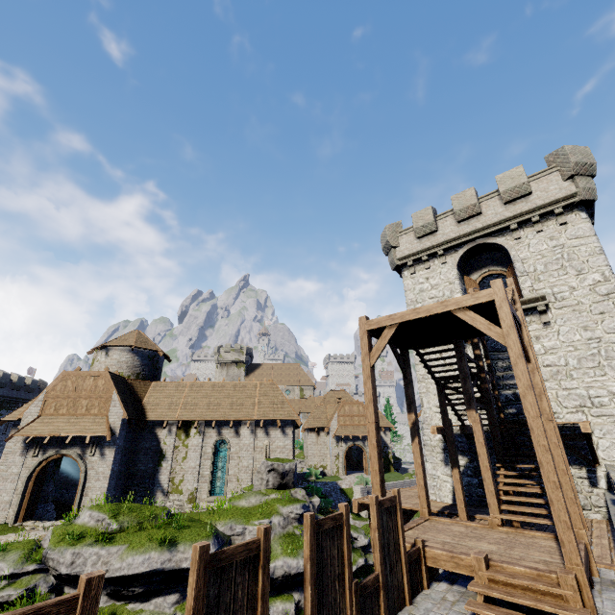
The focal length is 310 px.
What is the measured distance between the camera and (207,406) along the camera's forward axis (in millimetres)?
24672

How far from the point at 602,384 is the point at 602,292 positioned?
419cm

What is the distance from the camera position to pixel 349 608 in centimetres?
483

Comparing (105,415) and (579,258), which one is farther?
(105,415)

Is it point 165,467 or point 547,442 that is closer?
point 547,442

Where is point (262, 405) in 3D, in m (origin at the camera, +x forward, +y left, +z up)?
(25.19, 3.66, -7.99)

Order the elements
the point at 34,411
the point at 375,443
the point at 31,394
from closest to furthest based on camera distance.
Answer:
the point at 375,443 < the point at 34,411 < the point at 31,394

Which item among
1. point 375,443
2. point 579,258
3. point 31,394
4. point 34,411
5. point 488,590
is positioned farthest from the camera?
point 31,394

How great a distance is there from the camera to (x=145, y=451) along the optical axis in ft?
75.6

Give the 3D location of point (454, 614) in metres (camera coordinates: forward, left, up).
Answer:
(5.77, -2.75, -5.76)

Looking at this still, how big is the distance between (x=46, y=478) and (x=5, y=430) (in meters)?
29.5

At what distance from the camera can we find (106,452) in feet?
66.1

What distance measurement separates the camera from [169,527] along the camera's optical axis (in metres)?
15.2

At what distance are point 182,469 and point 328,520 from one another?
22.0 meters

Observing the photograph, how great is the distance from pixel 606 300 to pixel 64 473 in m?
39.7

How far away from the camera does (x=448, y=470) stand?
15.4 m

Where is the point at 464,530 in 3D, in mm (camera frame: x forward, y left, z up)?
(8516, -4351, -6187)

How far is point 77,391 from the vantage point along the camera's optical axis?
2152 cm

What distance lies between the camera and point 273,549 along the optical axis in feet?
52.6

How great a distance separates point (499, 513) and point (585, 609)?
384cm

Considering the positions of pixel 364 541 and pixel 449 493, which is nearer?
pixel 449 493

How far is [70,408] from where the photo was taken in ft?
69.1

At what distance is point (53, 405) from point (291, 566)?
18588 millimetres
